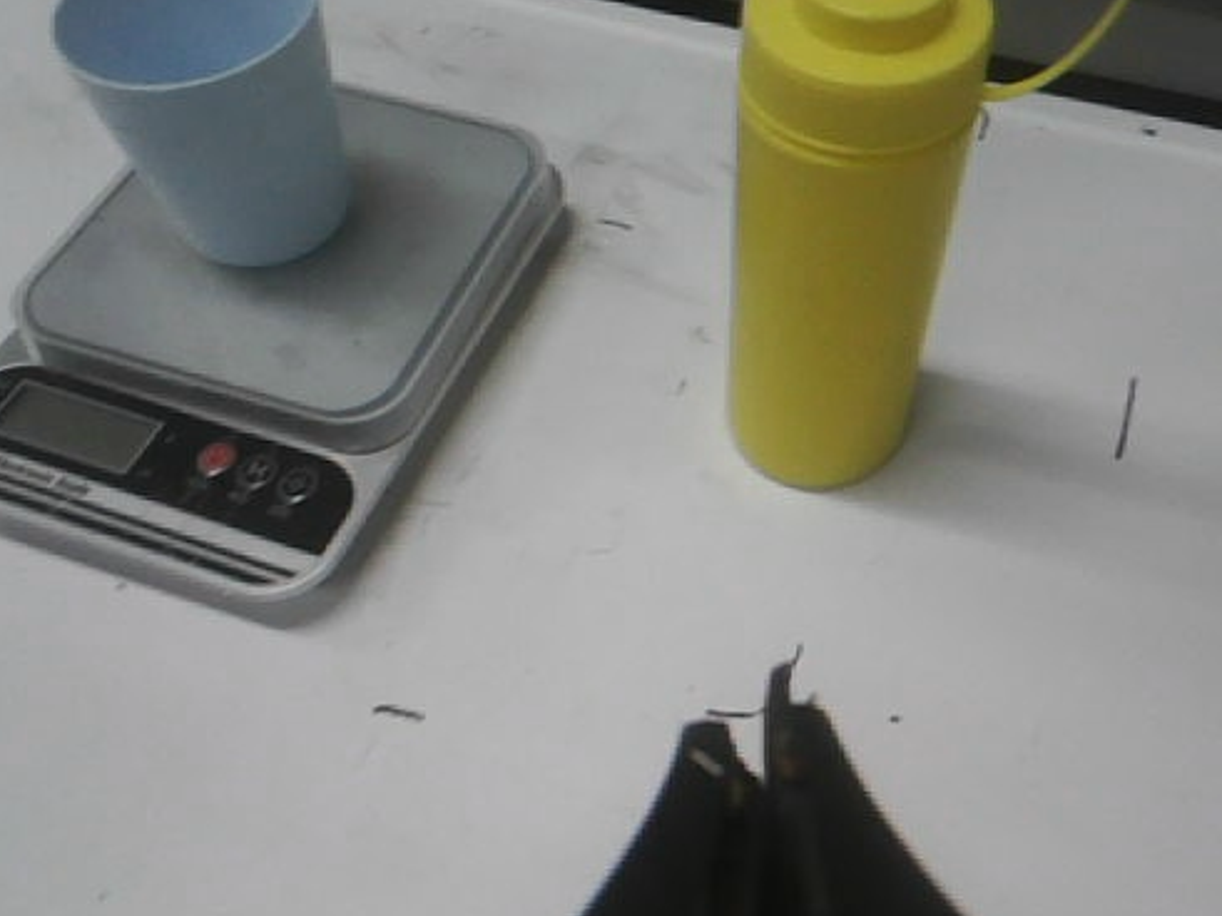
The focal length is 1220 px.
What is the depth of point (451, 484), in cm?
41.3
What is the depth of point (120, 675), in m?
0.372
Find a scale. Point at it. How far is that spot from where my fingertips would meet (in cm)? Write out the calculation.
Where the fingertips would meet: at (768, 812), depth ≈ 11.7 cm
Scale: at (192, 424), depth ≈ 39.9 cm
Ahead = object depth − fingertip depth = 39.9 − 11.7 = 28.2 cm
Right of the fingertips ≈ -17.9 cm
Down from the fingertips ≈ -4.9 cm
Straight-line distance = √(ahead² + right² + down²) = √(28.2² + (-17.9)² + (-4.9)²) = 33.8 cm
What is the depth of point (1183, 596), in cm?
39.6
